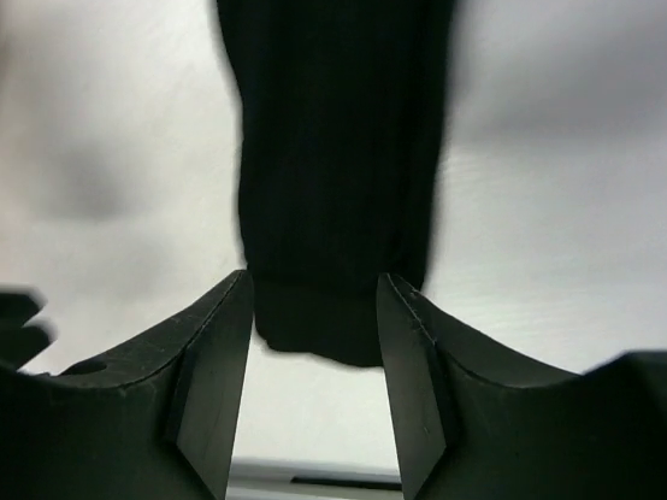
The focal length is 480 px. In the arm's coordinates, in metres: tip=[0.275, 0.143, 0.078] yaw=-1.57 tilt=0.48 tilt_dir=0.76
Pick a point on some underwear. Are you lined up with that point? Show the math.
Underwear: at (336, 106)
Going straight down, the gripper lands at: (365, 174)
Error right in the image ≈ -0.016 m
Error up in the image ≈ 0.029 m
Image right, in the arm's axes = (cos(yaw), sin(yaw)) = (cos(-1.57), sin(-1.57)) = (0.001, -1.000)
Image up, in the arm's axes = (-sin(yaw), cos(yaw)) = (1.000, 0.001)
Move = error right × image right + error up × image up = -0.016 × (0.001, -1.000) + 0.029 × (1.000, 0.001) = (0.029, 0.016) m
Goal = tip + move = (0.275, 0.143) + (0.029, 0.016) = (0.304, 0.159) m
Length of the move = √(0.029² + 0.016²) = 0.033 m
Lined up (within 0.02 m)? 0.033 ≥ 0.02, so no
